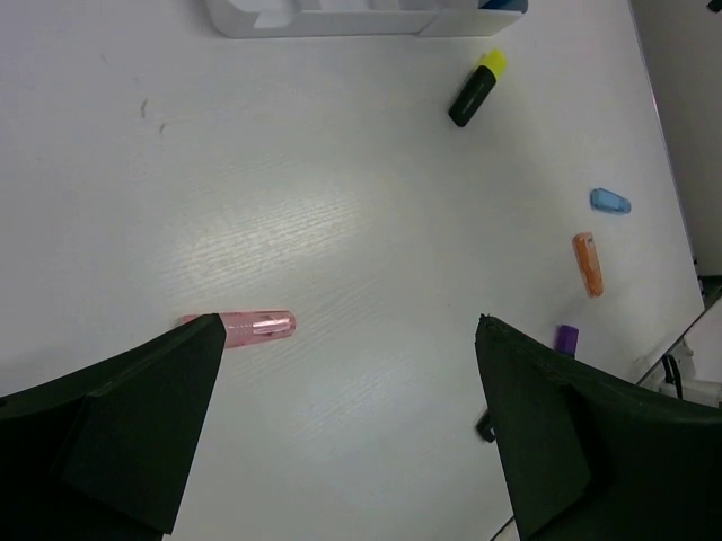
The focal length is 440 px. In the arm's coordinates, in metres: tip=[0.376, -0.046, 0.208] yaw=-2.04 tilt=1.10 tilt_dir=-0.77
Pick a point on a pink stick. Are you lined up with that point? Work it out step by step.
Pink stick: at (254, 327)
Spot straight below the gripper: (218, 333)
Offset right in the picture ≈ 0.024 m
Offset up in the picture ≈ 0.004 m
Picture right, in the arm's axes = (cos(yaw), sin(yaw)) = (cos(-2.04), sin(-2.04)) = (-0.452, -0.892)
Picture up, in the arm's axes = (-sin(yaw), cos(yaw)) = (0.892, -0.452)
Move = offset right × picture right + offset up × picture up = 0.024 × (-0.452, -0.892) + 0.004 × (0.892, -0.452) = (-0.007, -0.023) m
Target = tip + move = (0.376, -0.046) + (-0.007, -0.023) = (0.369, -0.069) m
Length of the move = √((-0.007)² + (-0.023)²) = 0.024 m
Lined up (within 0.02 m)? 0.024 ≥ 0.02, so no
